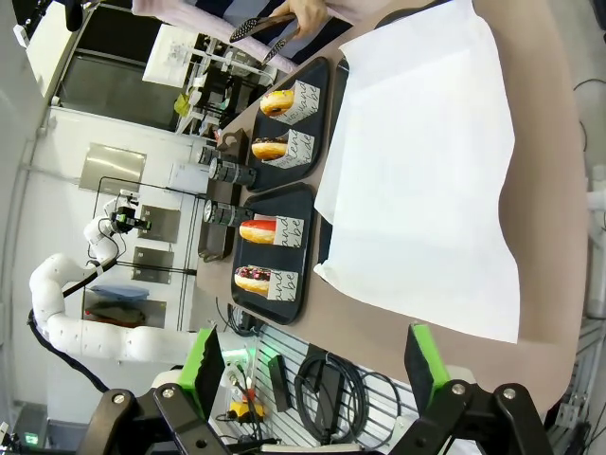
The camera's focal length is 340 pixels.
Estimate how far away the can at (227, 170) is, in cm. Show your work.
Physical size ~ 11.5 cm
Edges: (209, 167), (255, 177)
Apparent size = sqrt((255 - 209)**2 + (177 - 167)**2) = 47 px
Depth = focal length * physical size / apparent size = 340 * 11.5 / 47 = 83.2 cm
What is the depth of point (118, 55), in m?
3.502
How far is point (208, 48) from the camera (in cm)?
242.7
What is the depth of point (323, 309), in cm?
53.6
